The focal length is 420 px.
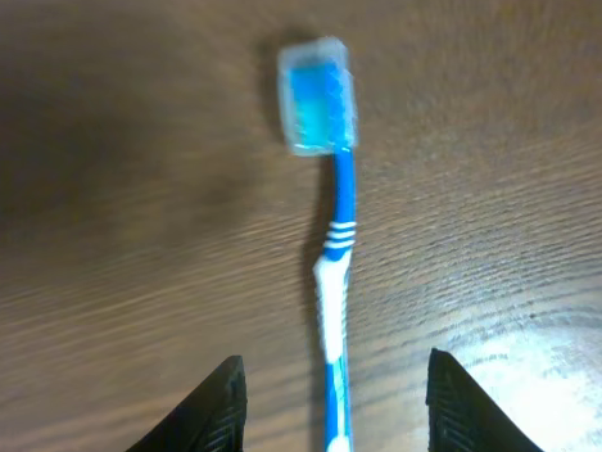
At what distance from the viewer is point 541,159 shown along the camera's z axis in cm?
16.4

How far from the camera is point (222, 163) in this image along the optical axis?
6.23 inches

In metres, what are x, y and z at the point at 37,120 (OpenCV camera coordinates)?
(-0.095, -0.038, 0.154)

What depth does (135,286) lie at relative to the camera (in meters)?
0.160

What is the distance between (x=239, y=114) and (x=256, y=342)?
87 millimetres

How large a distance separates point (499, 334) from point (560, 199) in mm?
61

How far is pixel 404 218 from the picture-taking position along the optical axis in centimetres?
16.3

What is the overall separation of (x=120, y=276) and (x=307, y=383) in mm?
83

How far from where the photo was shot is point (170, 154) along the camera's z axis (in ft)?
0.515

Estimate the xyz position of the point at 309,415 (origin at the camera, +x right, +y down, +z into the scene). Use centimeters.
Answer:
(0.4, 7.6, 16.7)

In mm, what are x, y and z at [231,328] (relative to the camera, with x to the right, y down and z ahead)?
(-27, 39, 163)

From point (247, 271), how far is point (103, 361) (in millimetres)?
64

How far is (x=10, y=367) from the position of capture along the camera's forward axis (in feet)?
0.525

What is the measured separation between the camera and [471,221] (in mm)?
164

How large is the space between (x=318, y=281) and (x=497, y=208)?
78 millimetres

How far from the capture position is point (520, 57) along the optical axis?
6.33 inches

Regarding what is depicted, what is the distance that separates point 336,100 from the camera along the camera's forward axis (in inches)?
5.68

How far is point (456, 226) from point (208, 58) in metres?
0.115

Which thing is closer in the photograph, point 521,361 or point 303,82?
point 303,82
